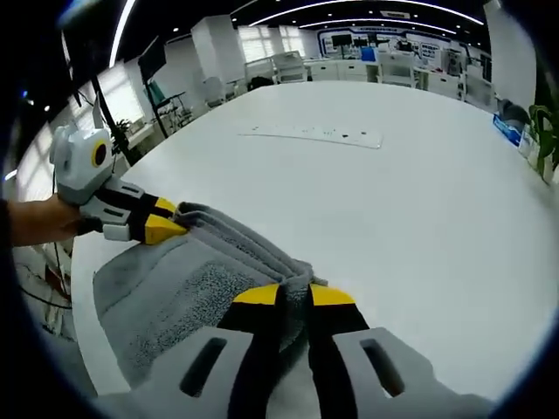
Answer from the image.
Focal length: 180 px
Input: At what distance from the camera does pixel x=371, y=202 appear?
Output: Looks like 17.5 cm.
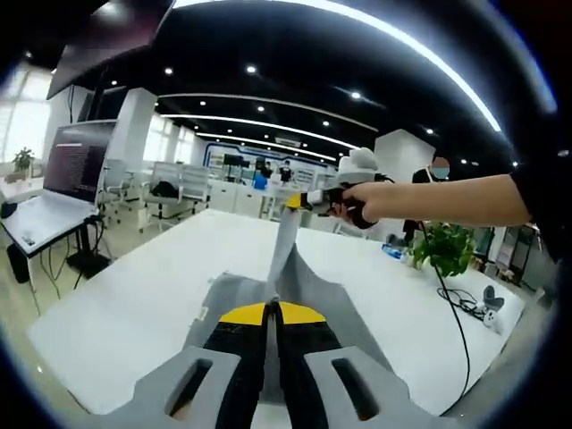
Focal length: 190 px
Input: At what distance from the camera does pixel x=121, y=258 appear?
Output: Looks like 35.9 cm.
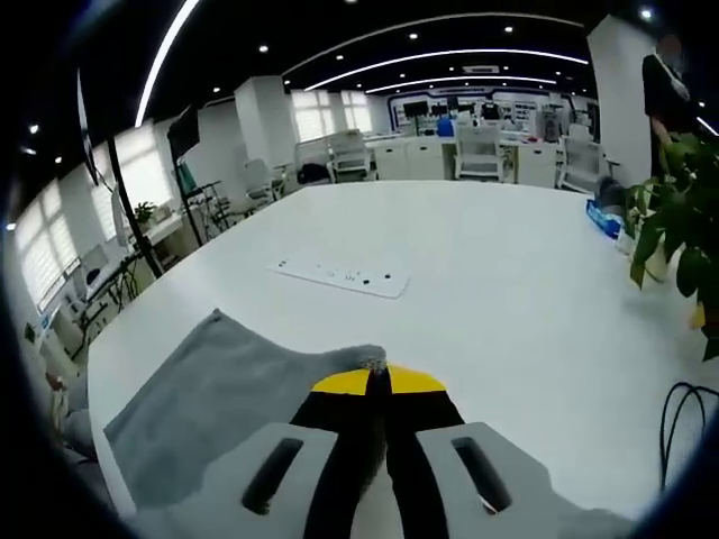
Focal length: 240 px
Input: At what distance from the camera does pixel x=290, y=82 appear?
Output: Looks like 419.0 cm.
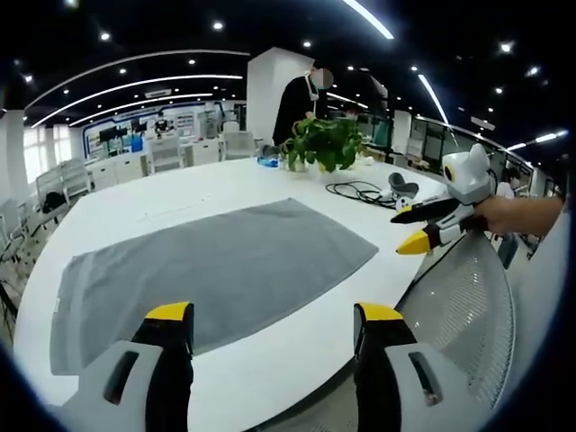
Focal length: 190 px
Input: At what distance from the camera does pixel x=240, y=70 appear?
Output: Looks like 396.3 cm.
